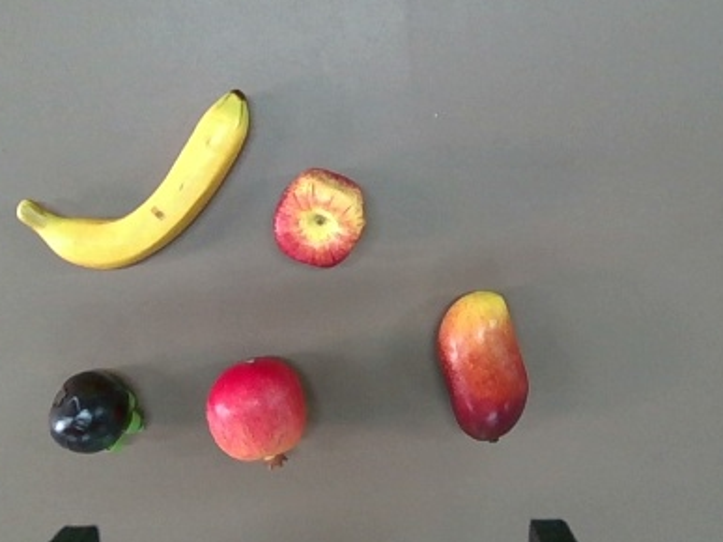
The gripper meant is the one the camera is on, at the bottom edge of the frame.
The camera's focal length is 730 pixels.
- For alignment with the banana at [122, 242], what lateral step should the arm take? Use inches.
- 6.8 inches to the left
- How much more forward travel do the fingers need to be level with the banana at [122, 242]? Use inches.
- around 15.0 inches
